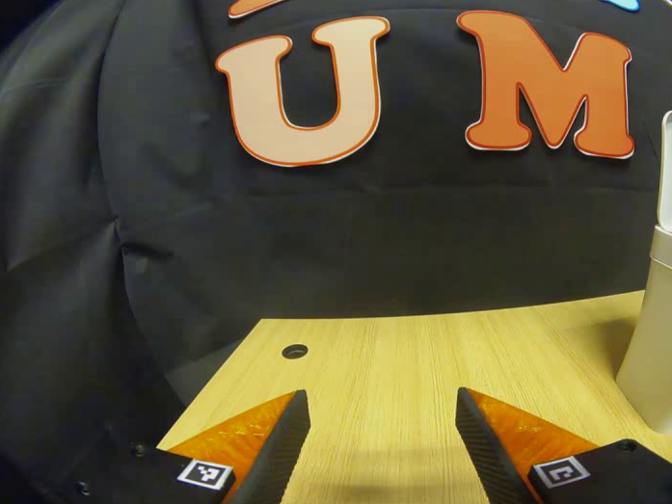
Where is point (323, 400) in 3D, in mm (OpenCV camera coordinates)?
(-30, 293, 485)

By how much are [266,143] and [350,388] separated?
566 mm

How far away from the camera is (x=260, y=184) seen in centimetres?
64.6

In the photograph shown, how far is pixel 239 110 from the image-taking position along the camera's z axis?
56.9 centimetres

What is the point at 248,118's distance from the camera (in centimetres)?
57.4

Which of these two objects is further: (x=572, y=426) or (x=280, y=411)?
(x=572, y=426)

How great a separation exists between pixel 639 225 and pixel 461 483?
746 millimetres

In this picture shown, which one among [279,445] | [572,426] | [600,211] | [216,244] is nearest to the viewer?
[279,445]

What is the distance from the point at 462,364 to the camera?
0.519m

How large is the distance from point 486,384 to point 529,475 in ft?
1.571

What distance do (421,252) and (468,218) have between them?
5.03 inches

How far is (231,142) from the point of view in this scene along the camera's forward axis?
614 mm

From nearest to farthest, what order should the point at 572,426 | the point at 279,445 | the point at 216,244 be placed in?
the point at 279,445 → the point at 572,426 → the point at 216,244

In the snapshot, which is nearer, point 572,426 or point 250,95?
point 572,426

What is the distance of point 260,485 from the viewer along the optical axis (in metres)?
0.071

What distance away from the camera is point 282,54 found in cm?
49.8

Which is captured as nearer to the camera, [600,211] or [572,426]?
[572,426]

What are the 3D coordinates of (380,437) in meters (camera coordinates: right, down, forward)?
(0.056, 0.314, 0.382)

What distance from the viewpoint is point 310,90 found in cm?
52.6

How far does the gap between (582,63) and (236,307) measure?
1.053 meters

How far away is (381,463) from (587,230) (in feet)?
2.197

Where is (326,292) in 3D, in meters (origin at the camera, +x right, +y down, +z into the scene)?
(-0.024, 0.110, 0.739)

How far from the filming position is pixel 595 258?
54.6 centimetres
